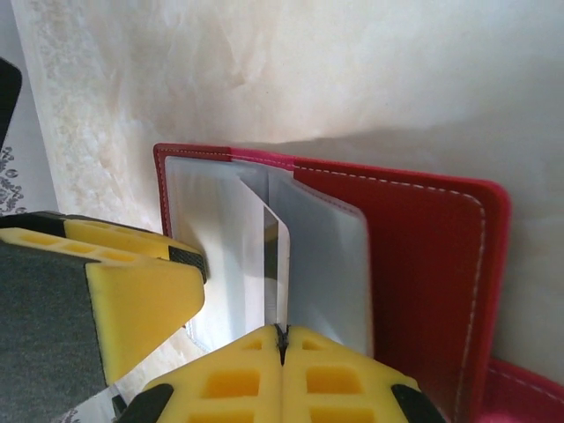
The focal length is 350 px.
range to point (307, 363)	0.071 m.
relative depth point (114, 101) wrt point (278, 162)	0.114 m.
point (460, 249) depth	0.077 m.
point (305, 355) distance from lens	0.074 m.
point (442, 16) z-depth	0.072 m.
